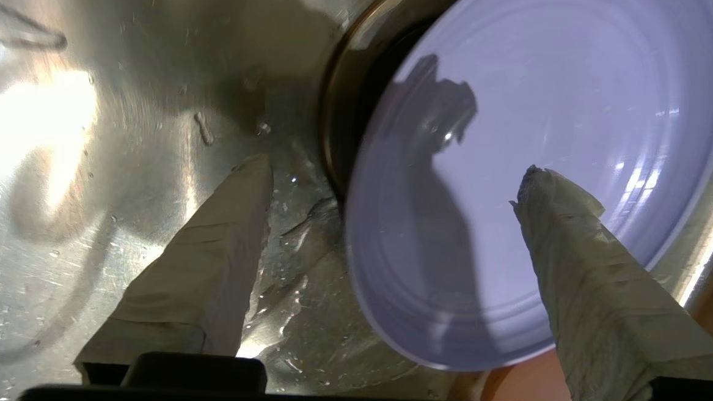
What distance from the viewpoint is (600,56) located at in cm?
18.7

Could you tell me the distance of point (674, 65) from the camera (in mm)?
199

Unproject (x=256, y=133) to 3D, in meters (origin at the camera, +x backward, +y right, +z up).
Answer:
(-0.159, -0.041, 0.027)

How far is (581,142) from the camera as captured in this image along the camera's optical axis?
0.678 feet

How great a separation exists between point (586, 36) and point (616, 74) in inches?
1.26

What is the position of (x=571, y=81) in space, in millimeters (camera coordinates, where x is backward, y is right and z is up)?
(-188, 104, 58)

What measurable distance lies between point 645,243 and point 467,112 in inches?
5.96

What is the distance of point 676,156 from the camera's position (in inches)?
8.66

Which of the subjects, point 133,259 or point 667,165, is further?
point 667,165

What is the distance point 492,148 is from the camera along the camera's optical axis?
0.188 metres

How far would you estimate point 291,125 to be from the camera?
0.532 ft

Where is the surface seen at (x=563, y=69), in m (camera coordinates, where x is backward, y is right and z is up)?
(-0.183, 0.098, 0.062)

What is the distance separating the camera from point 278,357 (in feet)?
0.676

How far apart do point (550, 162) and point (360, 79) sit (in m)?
0.114

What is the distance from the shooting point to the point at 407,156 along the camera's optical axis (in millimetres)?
174

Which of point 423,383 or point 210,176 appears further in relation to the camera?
point 423,383

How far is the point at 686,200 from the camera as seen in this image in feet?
0.731

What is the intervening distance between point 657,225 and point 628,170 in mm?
40

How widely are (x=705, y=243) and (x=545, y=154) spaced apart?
17.9 cm

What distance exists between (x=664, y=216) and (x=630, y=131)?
0.195ft
